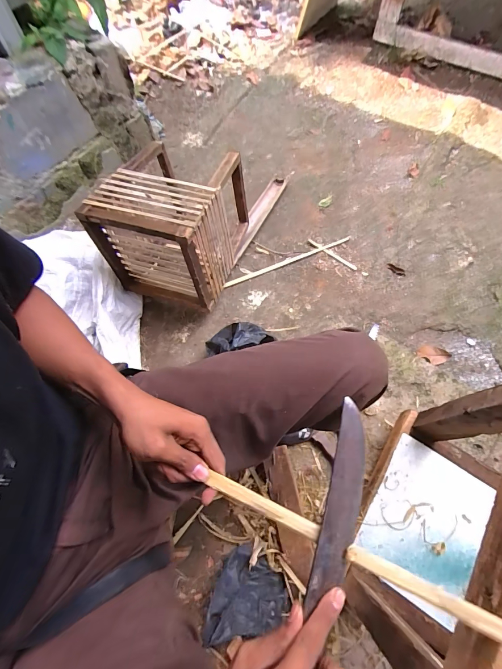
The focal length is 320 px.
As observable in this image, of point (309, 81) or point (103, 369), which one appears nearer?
point (103, 369)

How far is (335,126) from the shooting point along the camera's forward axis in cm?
140.7

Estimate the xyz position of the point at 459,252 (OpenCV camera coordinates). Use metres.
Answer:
(0.723, -0.285, 1.126)

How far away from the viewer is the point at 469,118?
1.439m

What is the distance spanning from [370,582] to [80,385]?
2.222 feet

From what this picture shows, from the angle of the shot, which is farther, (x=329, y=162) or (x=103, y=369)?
(x=329, y=162)

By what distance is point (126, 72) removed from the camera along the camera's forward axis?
3.508 feet

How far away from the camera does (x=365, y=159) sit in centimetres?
134.8

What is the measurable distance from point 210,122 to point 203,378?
4.405ft

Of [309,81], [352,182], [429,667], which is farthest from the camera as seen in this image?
[309,81]

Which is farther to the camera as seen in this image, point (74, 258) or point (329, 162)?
point (329, 162)

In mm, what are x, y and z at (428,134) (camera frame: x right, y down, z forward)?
(767, -866, 1402)

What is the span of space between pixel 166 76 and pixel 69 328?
1.521m

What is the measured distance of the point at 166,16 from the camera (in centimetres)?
144.5

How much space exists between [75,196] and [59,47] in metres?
0.399

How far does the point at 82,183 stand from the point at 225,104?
28.28 inches

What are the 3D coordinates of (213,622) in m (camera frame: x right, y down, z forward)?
(-0.078, 0.593, 0.669)

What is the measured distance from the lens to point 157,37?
1.442 metres

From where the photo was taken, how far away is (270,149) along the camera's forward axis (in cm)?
129.9

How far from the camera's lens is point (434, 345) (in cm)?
100.4

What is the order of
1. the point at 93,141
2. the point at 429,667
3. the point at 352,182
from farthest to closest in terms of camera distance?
the point at 352,182
the point at 93,141
the point at 429,667

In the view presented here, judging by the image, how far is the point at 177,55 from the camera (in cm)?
144.3

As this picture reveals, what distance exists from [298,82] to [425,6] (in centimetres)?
95.2
